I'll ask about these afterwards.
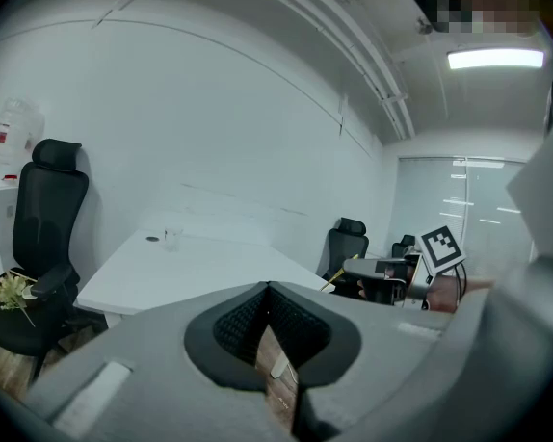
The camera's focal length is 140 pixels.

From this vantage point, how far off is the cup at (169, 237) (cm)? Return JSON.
{"answer_cm": 55.6}
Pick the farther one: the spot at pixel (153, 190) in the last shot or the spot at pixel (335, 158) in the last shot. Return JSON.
{"answer": "spot at pixel (335, 158) in the last shot"}
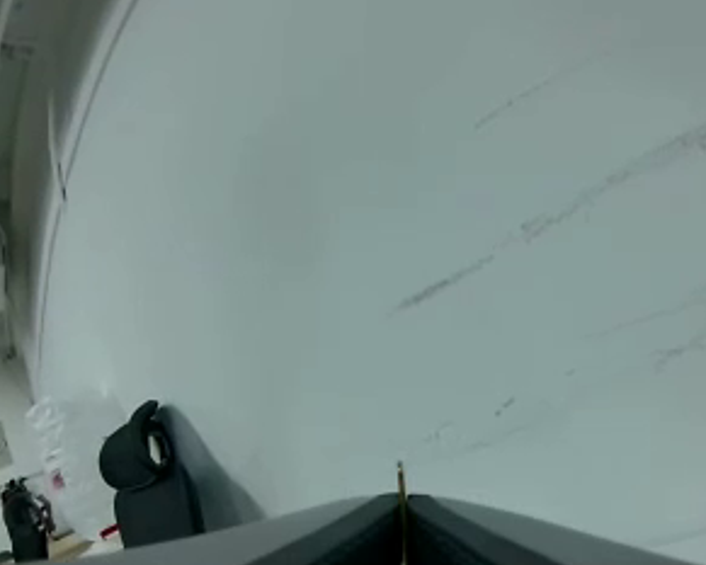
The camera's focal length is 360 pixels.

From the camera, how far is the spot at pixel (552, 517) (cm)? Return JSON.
{"answer_cm": 27.9}
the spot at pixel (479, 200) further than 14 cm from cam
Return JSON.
{"answer": true}
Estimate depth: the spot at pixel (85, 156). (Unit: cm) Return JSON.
{"answer_cm": 113.9}
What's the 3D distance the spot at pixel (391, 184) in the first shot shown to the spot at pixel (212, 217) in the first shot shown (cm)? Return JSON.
{"answer_cm": 272.5}
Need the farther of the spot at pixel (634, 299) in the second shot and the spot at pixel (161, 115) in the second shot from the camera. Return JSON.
{"answer": "spot at pixel (161, 115) in the second shot"}
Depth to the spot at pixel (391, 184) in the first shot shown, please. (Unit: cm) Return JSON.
{"answer_cm": 207.4}
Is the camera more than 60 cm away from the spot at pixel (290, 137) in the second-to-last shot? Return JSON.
{"answer": true}
